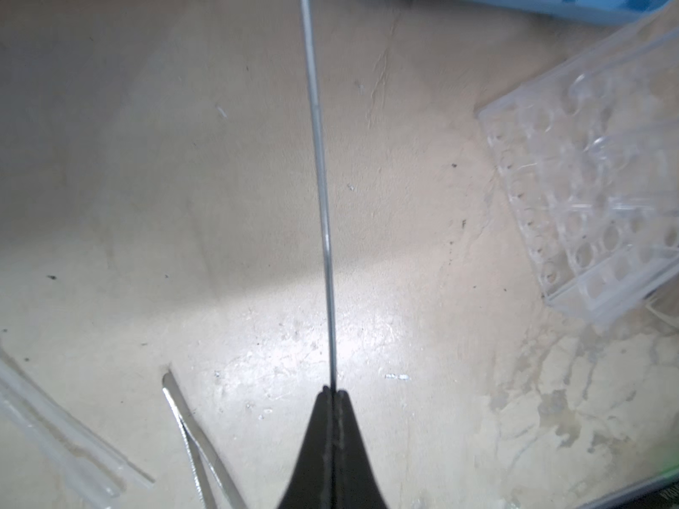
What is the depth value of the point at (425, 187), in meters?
0.174
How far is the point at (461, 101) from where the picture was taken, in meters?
0.171
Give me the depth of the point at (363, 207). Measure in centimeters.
16.9
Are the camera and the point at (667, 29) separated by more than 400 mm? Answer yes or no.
no
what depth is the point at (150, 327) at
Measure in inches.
6.2
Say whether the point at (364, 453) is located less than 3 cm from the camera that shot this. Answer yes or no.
no
